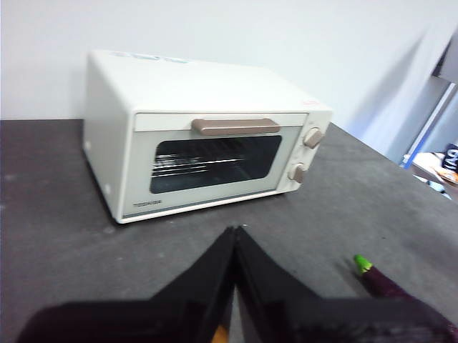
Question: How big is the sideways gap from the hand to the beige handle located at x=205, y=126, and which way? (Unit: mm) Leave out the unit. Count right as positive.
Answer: -37

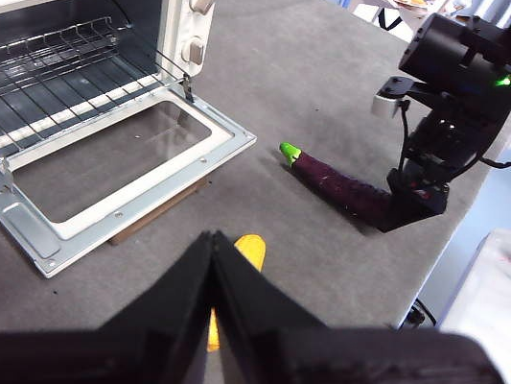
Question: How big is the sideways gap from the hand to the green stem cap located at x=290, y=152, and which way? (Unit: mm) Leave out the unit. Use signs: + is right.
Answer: +101

